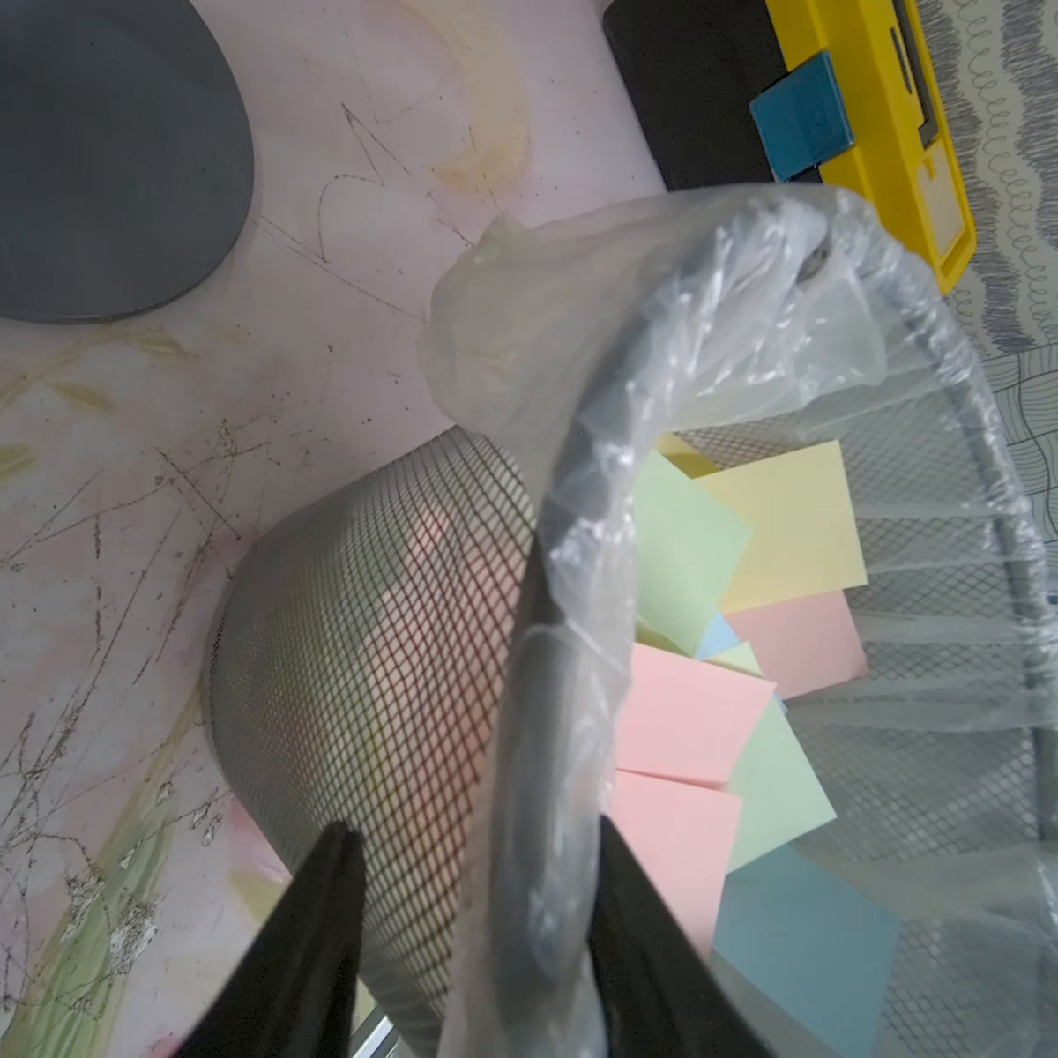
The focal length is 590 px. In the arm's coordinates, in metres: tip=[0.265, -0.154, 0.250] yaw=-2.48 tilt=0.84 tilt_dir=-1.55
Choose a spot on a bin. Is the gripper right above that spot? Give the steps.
Bin: at (548, 641)
Where the gripper would land: (324, 773)
Gap right in the image ≈ -0.005 m (measured parallel to the ground, though from here the point appears right of the landing spot)
Gap up in the image ≈ 0.031 m
Image right, in the arm's axes = (cos(yaw), sin(yaw)) = (cos(-2.48), sin(-2.48)) = (-0.789, -0.614)
Image up, in the arm's axes = (-sin(yaw), cos(yaw)) = (0.614, -0.789)
Move = gap right * image right + gap up * image up = -0.005 * (-0.789, -0.614) + 0.031 * (0.614, -0.789) = (0.023, -0.021) m
New position = tip + move = (0.265, -0.154) + (0.023, -0.021) = (0.288, -0.175) m
Length of the move = sqrt(0.023^2 + (-0.021)^2) = 0.031 m
Lined up (within 0.02 m)? 0.031 >= 0.02, so no
